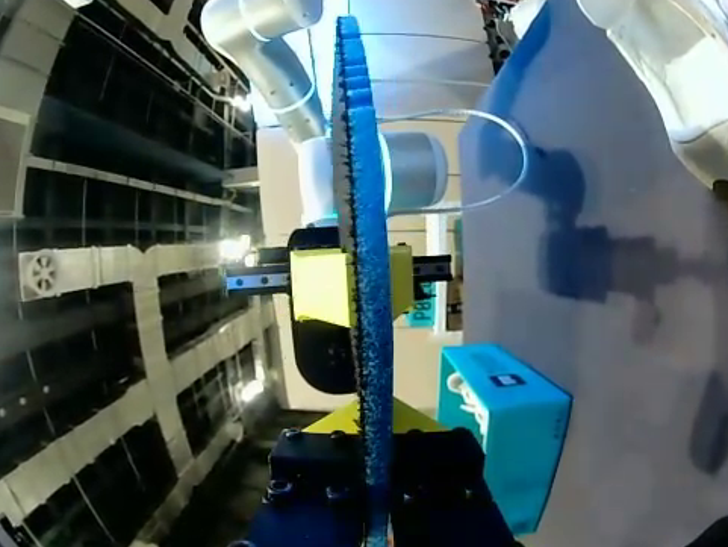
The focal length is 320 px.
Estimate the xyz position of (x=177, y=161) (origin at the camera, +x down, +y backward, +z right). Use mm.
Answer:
(-2113, -5072, -3549)

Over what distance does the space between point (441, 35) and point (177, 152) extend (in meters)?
5.131

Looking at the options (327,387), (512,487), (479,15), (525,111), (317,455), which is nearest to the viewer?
(317,455)

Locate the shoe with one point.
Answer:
(684, 56)

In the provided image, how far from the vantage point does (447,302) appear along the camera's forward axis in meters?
1.830

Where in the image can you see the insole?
(360,252)

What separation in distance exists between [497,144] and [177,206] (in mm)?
6229

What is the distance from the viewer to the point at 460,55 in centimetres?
199.8

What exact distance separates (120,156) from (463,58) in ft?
16.731

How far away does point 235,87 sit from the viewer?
633.0 centimetres

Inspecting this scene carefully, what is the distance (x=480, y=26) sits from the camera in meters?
1.936

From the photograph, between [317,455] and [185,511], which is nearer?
[317,455]

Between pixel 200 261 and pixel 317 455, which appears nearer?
pixel 317 455

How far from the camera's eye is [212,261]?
21.318 feet

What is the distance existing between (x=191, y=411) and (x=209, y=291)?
2592 millimetres

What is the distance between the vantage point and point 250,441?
7.049 meters

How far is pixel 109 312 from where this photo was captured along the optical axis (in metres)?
3.875

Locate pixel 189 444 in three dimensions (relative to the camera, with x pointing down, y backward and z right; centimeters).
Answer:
(346.0, -515.4, -359.5)

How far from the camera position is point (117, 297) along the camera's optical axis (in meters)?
4.049
